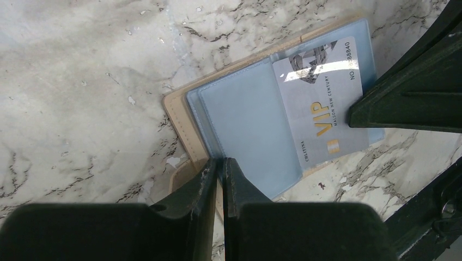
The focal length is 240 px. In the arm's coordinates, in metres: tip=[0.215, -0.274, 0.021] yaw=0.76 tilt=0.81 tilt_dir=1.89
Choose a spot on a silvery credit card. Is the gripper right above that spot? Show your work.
Silvery credit card: at (322, 104)
Going straight down, the gripper lands at: (216, 159)
Error right in the image: about 0.073 m
Error up in the image: about 0.037 m
Image right, in the arm's axes = (cos(yaw), sin(yaw)) = (cos(0.76), sin(0.76)) = (0.725, 0.689)
Image up, in the arm's axes = (-sin(yaw), cos(yaw)) = (-0.689, 0.725)
Move = error right * image right + error up * image up = 0.073 * (0.725, 0.689) + 0.037 * (-0.689, 0.725) = (0.027, 0.077) m
Goal = tip + move = (0.215, -0.274) + (0.027, 0.077) = (0.242, -0.197) m
Distance to move = sqrt(0.027^2 + 0.077^2) = 0.082 m
Lined up (within 0.02 m)? 0.082 >= 0.02, so no
